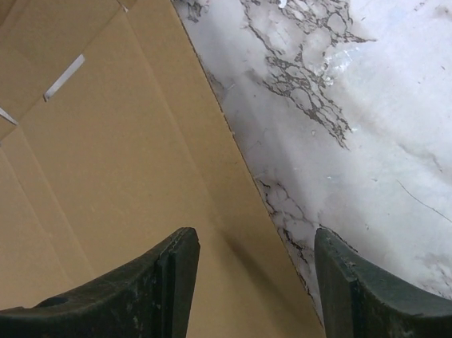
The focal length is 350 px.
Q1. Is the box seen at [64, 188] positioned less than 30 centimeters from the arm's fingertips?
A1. Yes.

